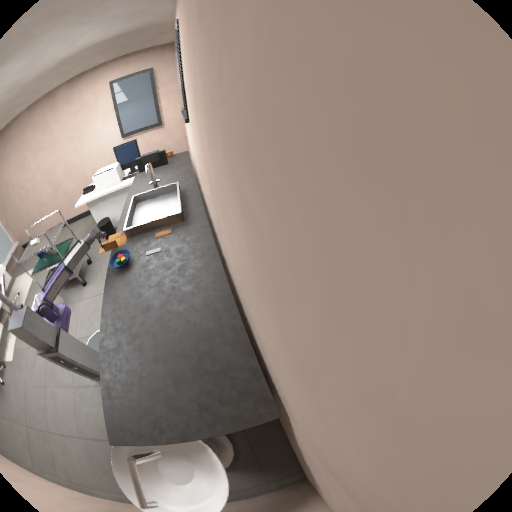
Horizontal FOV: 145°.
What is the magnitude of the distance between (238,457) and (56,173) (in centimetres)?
539.4

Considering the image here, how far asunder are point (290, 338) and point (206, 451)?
0.888m

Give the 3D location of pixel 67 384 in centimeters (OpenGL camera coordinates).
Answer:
(-211.9, -144.5, -121.6)

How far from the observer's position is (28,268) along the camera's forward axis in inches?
94.58

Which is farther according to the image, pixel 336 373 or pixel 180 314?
pixel 180 314

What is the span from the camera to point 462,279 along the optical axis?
52mm

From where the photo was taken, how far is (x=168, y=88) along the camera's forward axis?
98.54 inches

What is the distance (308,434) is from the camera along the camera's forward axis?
406 millimetres

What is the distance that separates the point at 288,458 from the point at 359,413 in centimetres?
165.9

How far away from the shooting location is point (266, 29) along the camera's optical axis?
4.03 inches

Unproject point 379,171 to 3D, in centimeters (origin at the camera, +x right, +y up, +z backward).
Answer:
(6.3, 4.3, -8.4)

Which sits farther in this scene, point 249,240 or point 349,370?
point 249,240

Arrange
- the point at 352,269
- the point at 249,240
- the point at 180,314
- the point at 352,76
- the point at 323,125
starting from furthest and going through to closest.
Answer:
the point at 180,314, the point at 249,240, the point at 352,269, the point at 323,125, the point at 352,76

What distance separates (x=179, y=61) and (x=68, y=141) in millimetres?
3245

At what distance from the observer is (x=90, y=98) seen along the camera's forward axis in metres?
1.935

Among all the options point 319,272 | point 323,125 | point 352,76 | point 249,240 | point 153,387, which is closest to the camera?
point 352,76

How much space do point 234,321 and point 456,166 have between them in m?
1.014

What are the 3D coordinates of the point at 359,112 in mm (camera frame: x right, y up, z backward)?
(55, 76, -78)

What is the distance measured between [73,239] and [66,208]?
215.0cm

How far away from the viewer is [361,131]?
0.274ft

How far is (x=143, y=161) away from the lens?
2.351 metres

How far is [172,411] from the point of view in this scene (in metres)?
0.653

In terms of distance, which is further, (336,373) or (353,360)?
(336,373)
